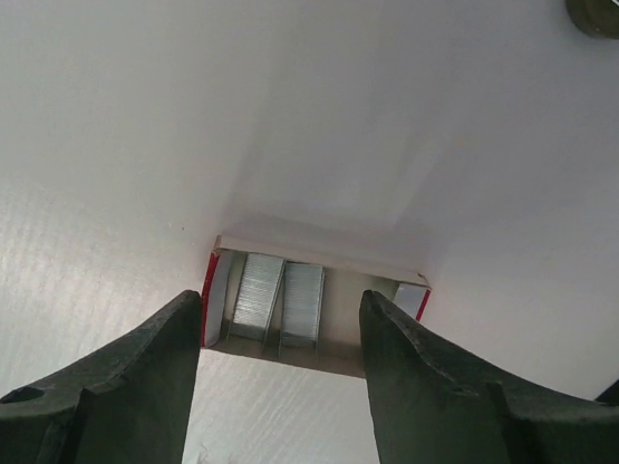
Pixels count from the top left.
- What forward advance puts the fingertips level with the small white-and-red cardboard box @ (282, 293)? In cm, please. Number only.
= 0.6
